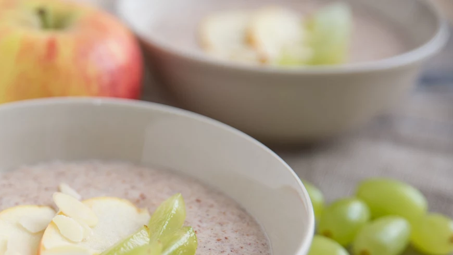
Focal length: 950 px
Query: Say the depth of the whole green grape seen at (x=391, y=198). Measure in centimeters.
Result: 37 cm.
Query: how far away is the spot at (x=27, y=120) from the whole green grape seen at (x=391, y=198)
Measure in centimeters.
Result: It's about 14 cm.
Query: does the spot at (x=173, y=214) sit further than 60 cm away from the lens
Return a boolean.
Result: False
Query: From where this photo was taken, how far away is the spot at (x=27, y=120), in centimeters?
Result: About 35 cm from the camera.
